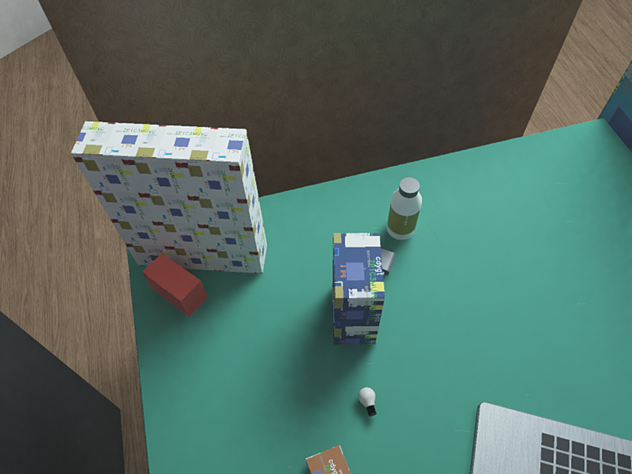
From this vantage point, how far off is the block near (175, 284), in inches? 30.6 inches
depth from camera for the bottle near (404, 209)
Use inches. 31.9 inches
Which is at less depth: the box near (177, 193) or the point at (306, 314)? The box near (177, 193)
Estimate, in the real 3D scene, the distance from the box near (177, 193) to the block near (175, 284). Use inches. 6.3 inches
